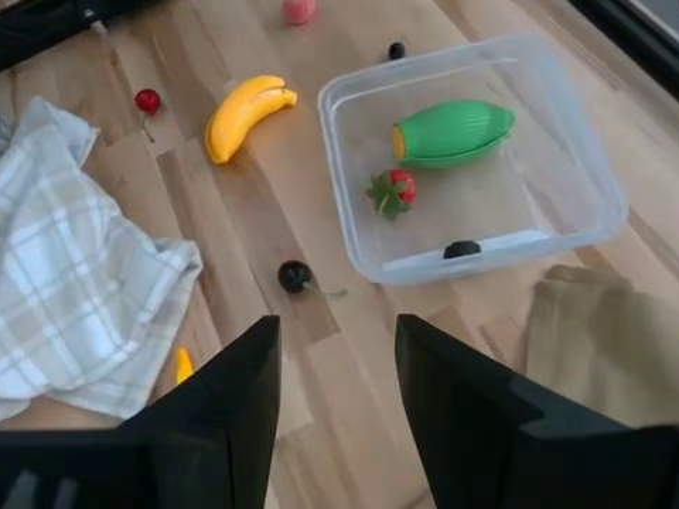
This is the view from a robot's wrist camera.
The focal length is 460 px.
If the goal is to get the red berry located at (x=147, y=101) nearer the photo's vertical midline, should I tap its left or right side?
left
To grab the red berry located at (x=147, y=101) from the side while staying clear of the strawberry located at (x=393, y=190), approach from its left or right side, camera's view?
left
